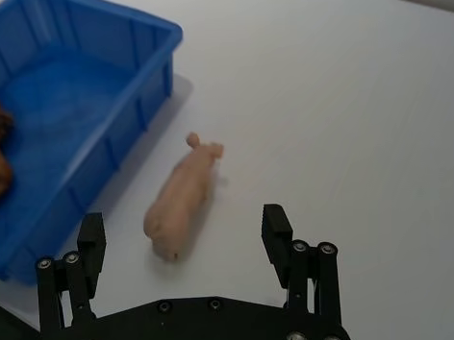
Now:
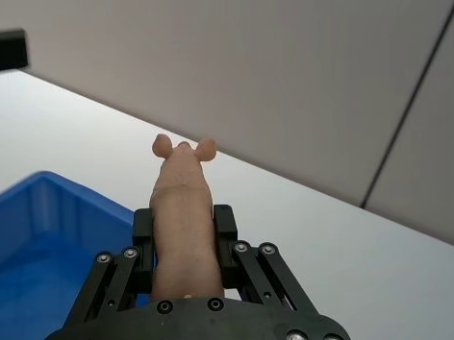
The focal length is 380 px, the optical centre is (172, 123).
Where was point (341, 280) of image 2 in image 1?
[319, 47]
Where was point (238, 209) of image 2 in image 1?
[224, 3]
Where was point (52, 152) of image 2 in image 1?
out of view
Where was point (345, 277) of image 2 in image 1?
[323, 44]
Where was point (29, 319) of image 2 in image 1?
[50, 106]
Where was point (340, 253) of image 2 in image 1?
[320, 26]
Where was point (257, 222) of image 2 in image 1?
[242, 11]
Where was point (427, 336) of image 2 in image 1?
[389, 78]
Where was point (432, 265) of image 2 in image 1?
[406, 25]
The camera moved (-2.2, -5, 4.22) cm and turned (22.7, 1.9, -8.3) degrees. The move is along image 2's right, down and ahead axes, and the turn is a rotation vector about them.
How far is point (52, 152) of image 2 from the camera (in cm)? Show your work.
Match in image 1: out of view, so can't triangulate
Depth by eye ≈ 51.6 cm
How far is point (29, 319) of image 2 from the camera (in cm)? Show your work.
Match in image 1: (50, 106)
Lens distortion: small
With the camera's turn undone = (50, 106) rotated by (-22.7, -1.9, 8.3) degrees = (21, 242)
Parallax in y = 242 - 319 = -77 px
Pixels from centre = 242 - 123 = 119 px
Depth = (focal length × move down - pixels from centre × move ahead) / parallax = (380 × (-5) - 119 × 4.22) / (-77) = (-1900 - 502.18) / (-77) = -2402.18 / (-77) = 31.2 cm
